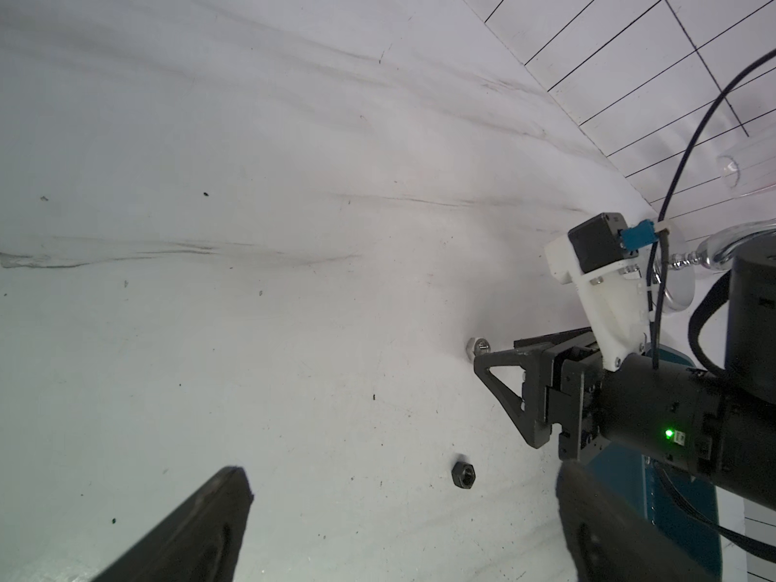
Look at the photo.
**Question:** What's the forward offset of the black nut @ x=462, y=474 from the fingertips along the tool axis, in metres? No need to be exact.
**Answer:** Approximately 0.12 m.

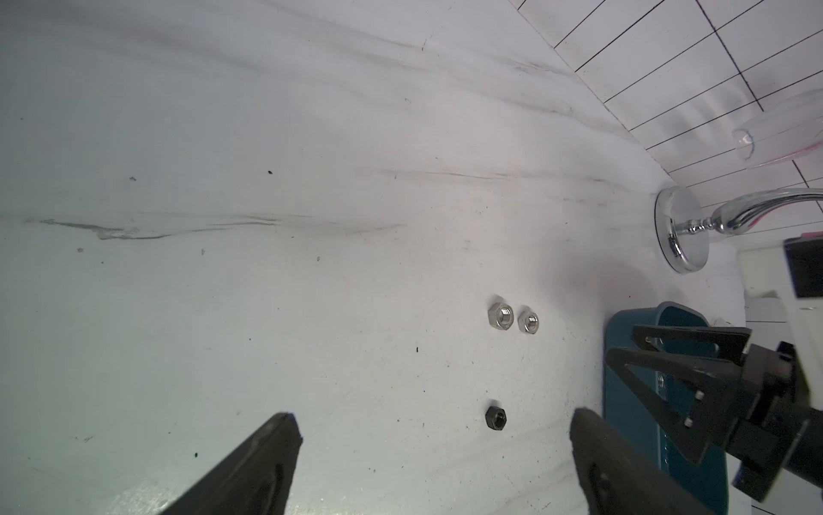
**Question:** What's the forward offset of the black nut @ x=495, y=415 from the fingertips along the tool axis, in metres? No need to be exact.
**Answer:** Approximately 0.12 m.

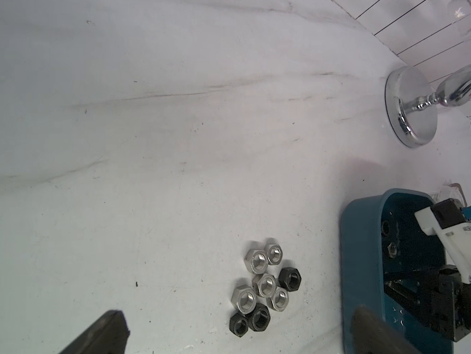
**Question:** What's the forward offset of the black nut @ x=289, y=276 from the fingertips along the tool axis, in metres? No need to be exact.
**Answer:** Approximately 0.15 m.

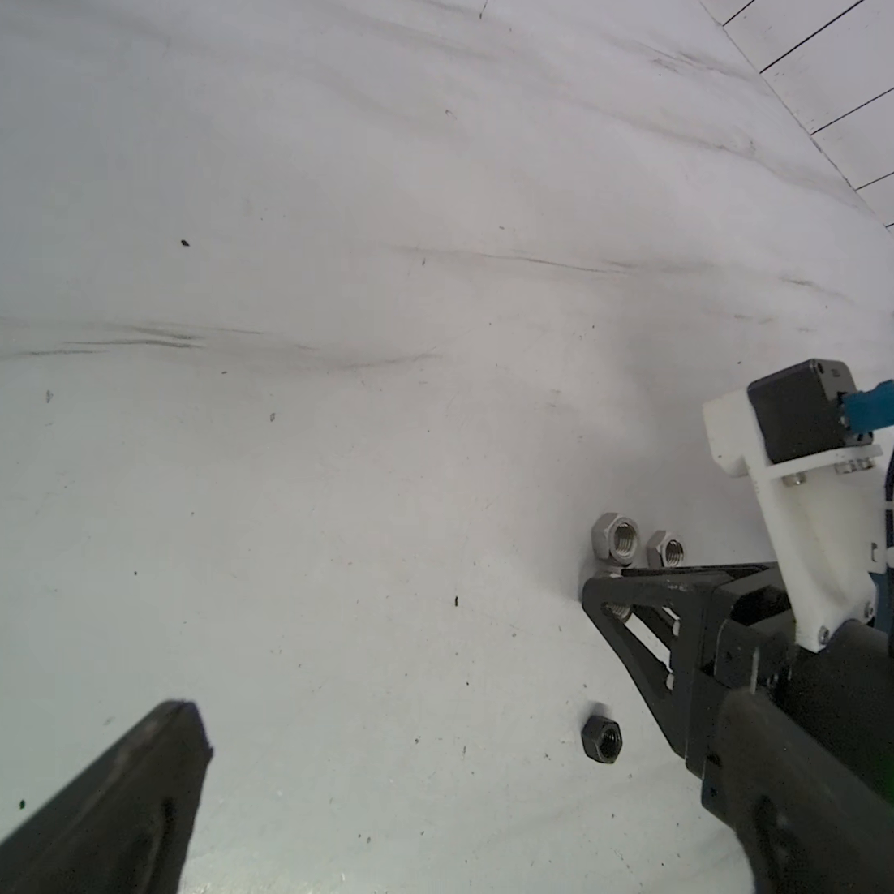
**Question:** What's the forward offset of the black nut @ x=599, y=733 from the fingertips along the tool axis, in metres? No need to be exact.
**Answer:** Approximately 0.11 m.

